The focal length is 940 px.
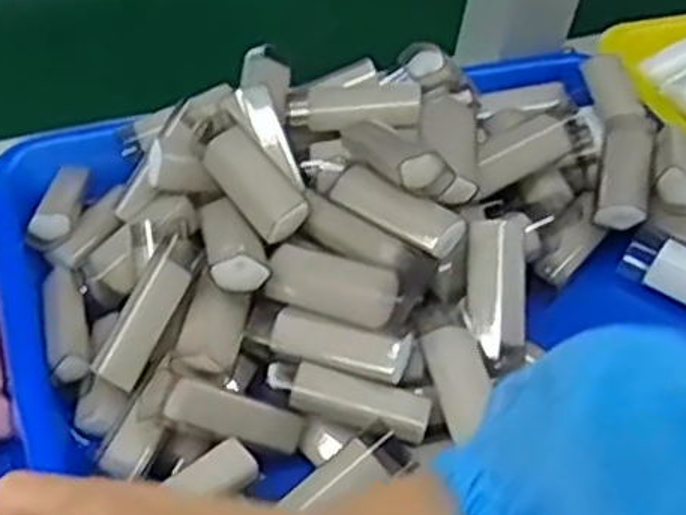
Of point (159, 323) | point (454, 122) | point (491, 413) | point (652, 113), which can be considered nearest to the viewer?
point (491, 413)

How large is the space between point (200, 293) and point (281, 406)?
0.052 m

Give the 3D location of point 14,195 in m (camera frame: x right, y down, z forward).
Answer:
(-0.144, -0.027, 0.403)

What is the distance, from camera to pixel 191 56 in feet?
5.766

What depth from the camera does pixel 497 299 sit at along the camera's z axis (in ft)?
1.244

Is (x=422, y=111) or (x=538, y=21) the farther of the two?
(x=538, y=21)

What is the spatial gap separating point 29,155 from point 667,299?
28.8 centimetres

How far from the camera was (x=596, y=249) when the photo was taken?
0.432m

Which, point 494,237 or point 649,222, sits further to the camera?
point 649,222

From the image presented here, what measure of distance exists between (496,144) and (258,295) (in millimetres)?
142

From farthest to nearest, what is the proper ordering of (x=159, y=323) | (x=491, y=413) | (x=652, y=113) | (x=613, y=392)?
(x=652, y=113), (x=159, y=323), (x=491, y=413), (x=613, y=392)

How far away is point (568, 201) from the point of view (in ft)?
1.399

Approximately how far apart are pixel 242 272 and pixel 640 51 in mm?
290

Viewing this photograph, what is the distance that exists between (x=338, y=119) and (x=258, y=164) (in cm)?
5.5

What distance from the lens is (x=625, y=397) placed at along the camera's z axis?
0.217m

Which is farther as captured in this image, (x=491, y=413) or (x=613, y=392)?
(x=491, y=413)

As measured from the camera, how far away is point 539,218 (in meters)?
0.421

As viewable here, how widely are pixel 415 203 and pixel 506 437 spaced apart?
0.497ft

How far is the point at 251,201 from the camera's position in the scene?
37.2 centimetres

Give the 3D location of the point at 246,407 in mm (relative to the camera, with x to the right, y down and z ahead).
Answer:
(-34, 54, 336)

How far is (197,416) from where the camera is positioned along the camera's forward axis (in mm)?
327

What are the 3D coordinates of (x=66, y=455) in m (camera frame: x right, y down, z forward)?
(-0.099, 0.071, 0.330)

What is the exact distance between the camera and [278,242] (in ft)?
1.211
